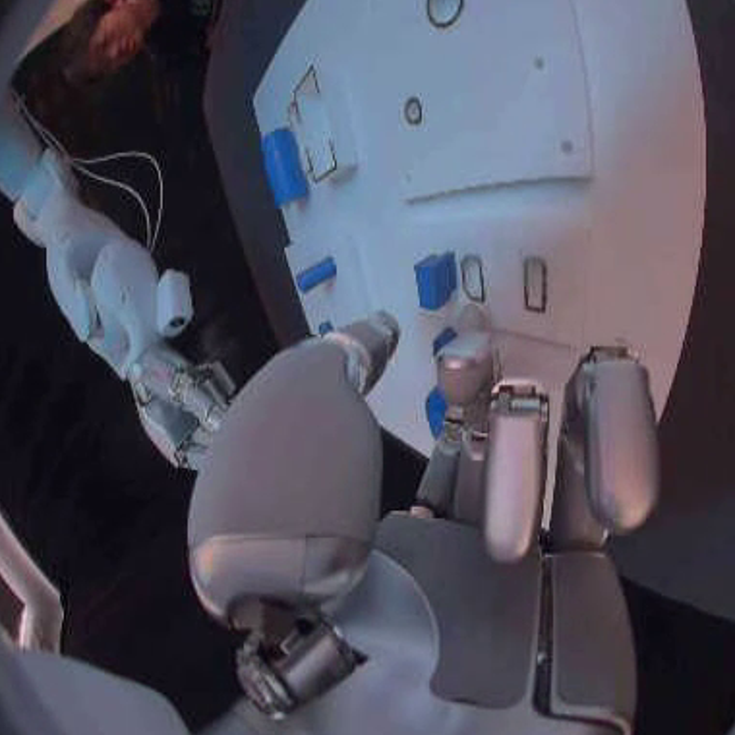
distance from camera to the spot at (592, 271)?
Around 8.9 cm
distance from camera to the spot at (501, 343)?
Around 14.8 cm
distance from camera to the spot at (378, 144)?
Around 15.0 cm
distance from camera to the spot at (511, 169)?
Around 9.6 cm
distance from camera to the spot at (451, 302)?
Around 16.1 cm
